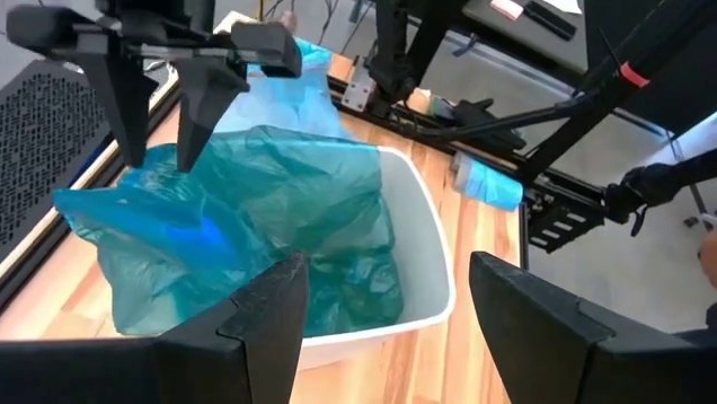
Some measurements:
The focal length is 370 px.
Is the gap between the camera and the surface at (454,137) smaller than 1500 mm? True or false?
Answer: true
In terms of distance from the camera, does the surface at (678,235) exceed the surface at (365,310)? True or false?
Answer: true
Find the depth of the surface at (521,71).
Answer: 2687 mm
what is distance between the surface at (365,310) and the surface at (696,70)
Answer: 3119 mm
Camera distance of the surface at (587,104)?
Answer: 657 mm
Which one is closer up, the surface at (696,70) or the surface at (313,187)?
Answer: the surface at (313,187)
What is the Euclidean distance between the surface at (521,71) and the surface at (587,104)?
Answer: 2314 mm
